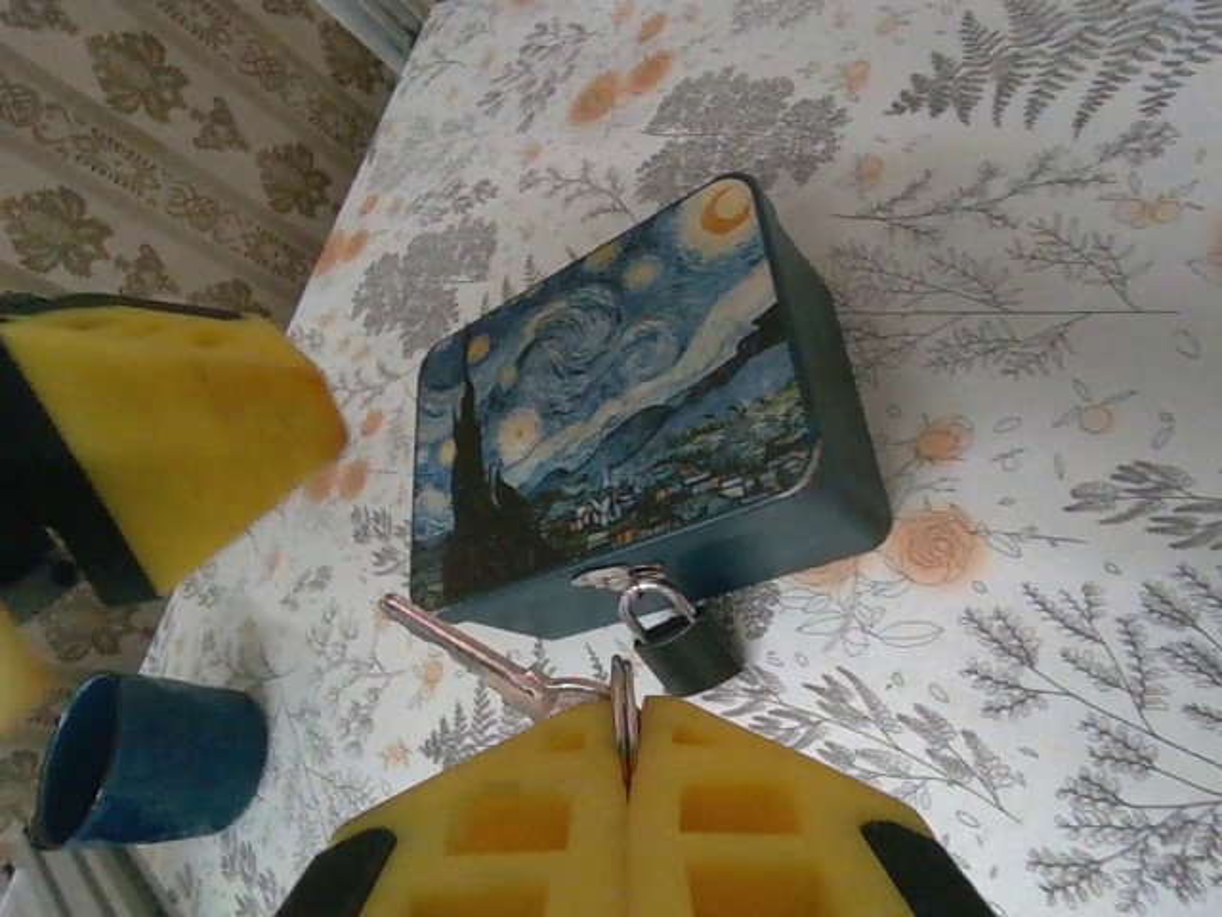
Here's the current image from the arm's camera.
**What would the padlock at (684,650) measure tip to tip, in metres?**
About 0.049 m.

**Need to know the nearer one: the Starry Night tin at (655,409) or the blue cup at (155,759).**
The Starry Night tin.

**Give me the range from the camera to the padlock at (684,650). (Unit: metres)**
About 0.270 m.

**Distance of the Starry Night tin at (655,409) relative to the padlock at (684,650), in metres?**
About 0.088 m.

**From this photo, how wide is the blue cup at (155,759), in metres?**
About 0.114 m.

